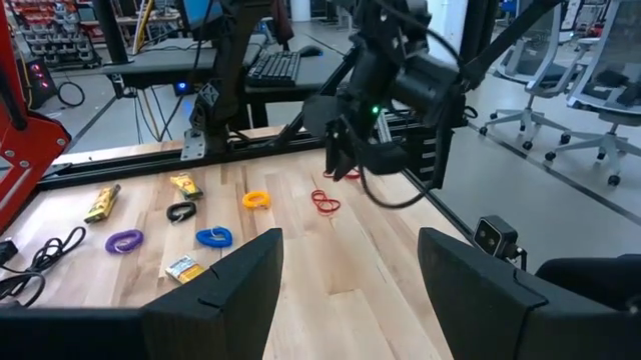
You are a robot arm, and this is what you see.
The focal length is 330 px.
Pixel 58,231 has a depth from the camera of 54 centimeters.
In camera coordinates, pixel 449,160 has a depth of 245 centimeters.
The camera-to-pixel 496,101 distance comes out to 338 centimeters.
